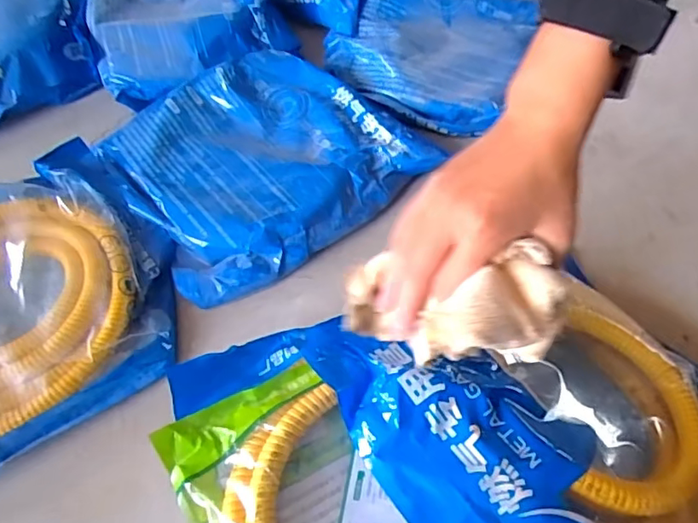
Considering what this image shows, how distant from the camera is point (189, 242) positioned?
0.510 meters

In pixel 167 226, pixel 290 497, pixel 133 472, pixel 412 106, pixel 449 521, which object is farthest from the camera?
pixel 412 106

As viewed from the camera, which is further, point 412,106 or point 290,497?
point 412,106

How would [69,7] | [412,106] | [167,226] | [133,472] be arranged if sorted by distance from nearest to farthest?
[133,472]
[167,226]
[412,106]
[69,7]

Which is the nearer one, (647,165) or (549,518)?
(549,518)

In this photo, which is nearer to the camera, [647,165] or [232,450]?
[232,450]

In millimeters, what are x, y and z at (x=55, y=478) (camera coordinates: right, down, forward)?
(-218, 161, 424)

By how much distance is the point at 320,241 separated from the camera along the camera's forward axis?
51.7cm

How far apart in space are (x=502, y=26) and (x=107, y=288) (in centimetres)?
50.4

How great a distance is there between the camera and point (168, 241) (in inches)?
20.47

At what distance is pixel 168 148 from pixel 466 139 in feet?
0.985

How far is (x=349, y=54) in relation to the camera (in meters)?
0.623

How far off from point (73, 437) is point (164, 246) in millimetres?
176

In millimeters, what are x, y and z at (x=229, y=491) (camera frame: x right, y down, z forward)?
(-76, 146, 359)

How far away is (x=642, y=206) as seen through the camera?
1.764ft

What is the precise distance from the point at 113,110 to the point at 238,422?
0.409 m

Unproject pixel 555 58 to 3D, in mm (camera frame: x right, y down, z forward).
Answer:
(107, -105, 287)

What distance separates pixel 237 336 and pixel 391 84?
0.305m

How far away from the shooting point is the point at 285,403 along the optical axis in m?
0.384

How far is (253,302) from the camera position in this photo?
0.503m

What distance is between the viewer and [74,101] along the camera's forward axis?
648 millimetres

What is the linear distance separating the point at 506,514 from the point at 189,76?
0.531 meters

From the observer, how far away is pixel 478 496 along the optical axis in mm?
304
